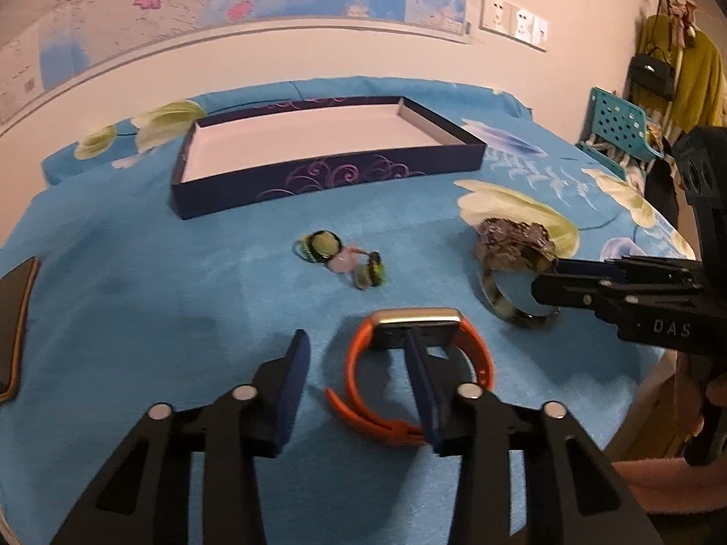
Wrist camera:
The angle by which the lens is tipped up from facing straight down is 43°.
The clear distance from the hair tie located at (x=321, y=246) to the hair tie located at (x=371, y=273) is 18 millimetres.
